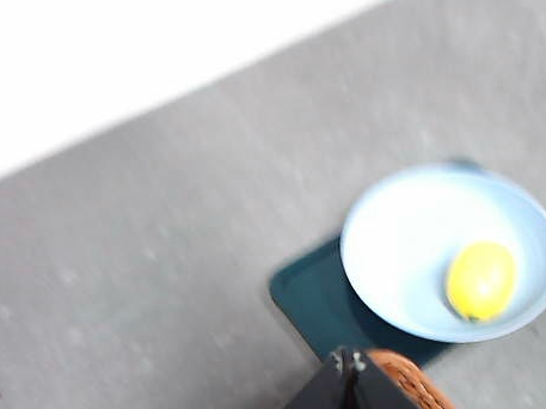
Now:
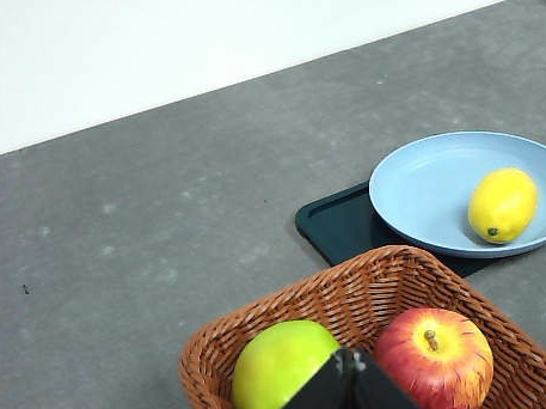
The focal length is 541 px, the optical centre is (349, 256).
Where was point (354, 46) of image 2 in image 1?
[312, 32]
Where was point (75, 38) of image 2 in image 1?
[1, 77]
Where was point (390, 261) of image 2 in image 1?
hidden
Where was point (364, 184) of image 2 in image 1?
[336, 237]
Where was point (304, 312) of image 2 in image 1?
out of view
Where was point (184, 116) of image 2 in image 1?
[135, 143]
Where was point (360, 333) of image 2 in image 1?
out of view
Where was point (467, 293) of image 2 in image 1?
out of view
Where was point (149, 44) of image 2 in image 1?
[85, 68]
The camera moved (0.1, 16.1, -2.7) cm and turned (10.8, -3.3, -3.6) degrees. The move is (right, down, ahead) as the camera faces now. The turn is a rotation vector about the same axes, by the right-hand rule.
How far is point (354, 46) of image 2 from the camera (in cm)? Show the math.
Same point in image 1: (312, 32)
Lens distortion: small
With the camera's turn undone = (312, 32) rotated by (-10.8, 3.3, 3.6) degrees = (355, 143)
Parallax in y = 143 - 46 = 97 px
Pixels from centre = 143 - 256 = -113 px
Depth = (focal length × move down - pixels from centre × move ahead) / parallax = (541 × 16.1 - (-113) × (-2.7)) / 97 = (8710.1 - 305.1) / 97 = 8405 / 97 = 86.6 cm
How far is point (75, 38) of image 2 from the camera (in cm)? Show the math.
Same point in image 1: (1, 77)
Lens distortion: small
With the camera's turn undone = (1, 77) rotated by (-10.8, 3.3, 3.6) degrees = (66, 170)
Parallax in y = 170 - 38 = 132 px
Pixels from centre = 170 - 256 = -86 px
Depth = (focal length × move down - pixels from centre × move ahead) / parallax = (541 × 16.1 - (-86) × (-2.7)) / 132 = (8710.1 - 232.2) / 132 = 8477.9 / 132 = 64.2 cm
